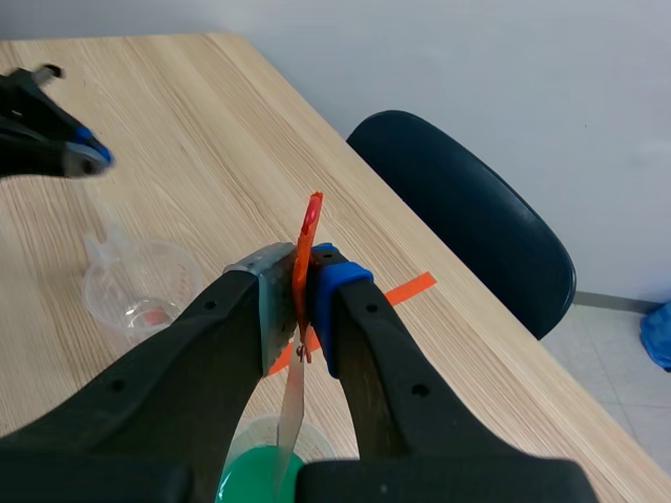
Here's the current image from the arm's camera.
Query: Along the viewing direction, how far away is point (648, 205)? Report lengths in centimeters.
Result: 124.1
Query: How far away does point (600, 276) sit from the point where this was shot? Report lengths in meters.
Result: 1.518
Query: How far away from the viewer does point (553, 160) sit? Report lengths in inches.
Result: 43.4
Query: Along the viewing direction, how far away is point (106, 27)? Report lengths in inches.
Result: 31.9
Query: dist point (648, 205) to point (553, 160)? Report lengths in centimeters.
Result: 40.8
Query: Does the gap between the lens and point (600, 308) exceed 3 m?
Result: no
